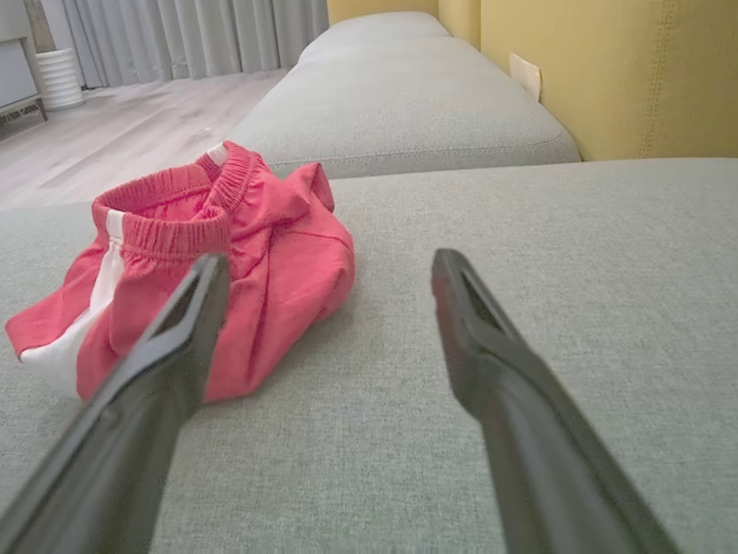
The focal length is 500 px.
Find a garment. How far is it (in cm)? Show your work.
Pixel: (247, 203)
Opposite edges: (18, 357), (341, 224)
Size in pixels = √((341 - 18)² + (357 - 224)²) = 349 px
Real size ≈ 18.0 cm
Depth = focal length · real size / size in pixels = 500 · 18.0 / 349 = 25.8 cm
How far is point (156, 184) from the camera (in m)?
0.278
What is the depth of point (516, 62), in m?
1.095
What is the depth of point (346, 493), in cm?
20.4
